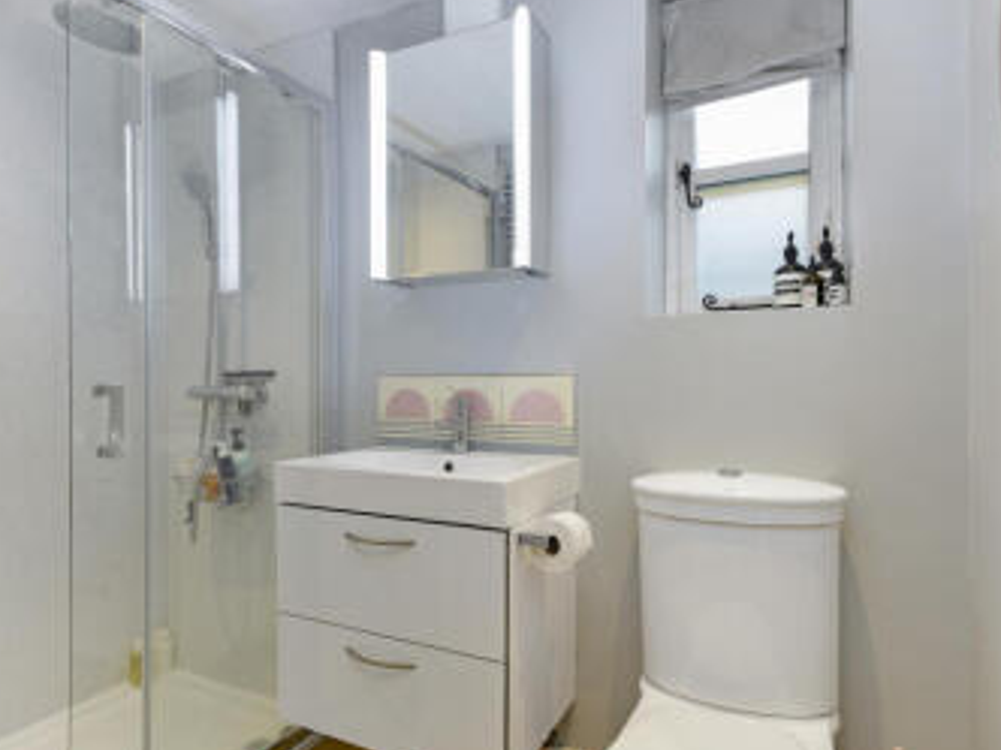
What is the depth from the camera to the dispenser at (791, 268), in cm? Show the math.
Edge pixels: (791, 231), (791, 307)
Physical span across the line of sight ~ 17.0 cm
Span in the image = 307 - 231 = 76 px
Focal length ~ 560 px
Depth = focal length * physical span / span in the image = 560 * 17.0 / 76 = 125.3 cm
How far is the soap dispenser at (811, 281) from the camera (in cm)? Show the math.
Edge pixels: (814, 255), (811, 307)
Physical span across the line of sight ~ 11.1 cm
Span in the image = sqrt((814 - 811)**2 + (307 - 255)**2) = 52 px
Depth = focal length * physical span / span in the image = 560 * 11.1 / 52 = 119.5 cm
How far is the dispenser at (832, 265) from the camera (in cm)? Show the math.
Edge pixels: (823, 225), (834, 303)
Physical span across the line of sight ~ 16.8 cm
Span in the image = sqrt((834 - 823)**2 + (303 - 225)**2) = 79 px
Depth = focal length * physical span / span in the image = 560 * 16.8 / 79 = 119.1 cm
